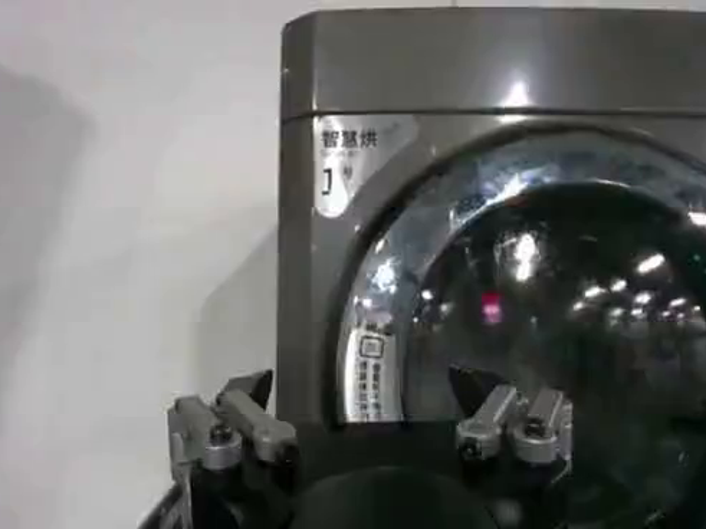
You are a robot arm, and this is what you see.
camera depth of the spot at pixel (324, 78)	57.1 cm
depth to the spot at pixel (473, 219)	54.5 cm
real distance the spot at pixel (473, 219) to the spot at pixel (604, 404)	29.2 cm
lens-to-spot at pixel (690, 49) distance	59.6 cm
far object the spot at pixel (604, 404) vs the spot at pixel (13, 111)	The spot at pixel (13, 111)
the spot at pixel (180, 321) depth (from camera)	131.6 cm
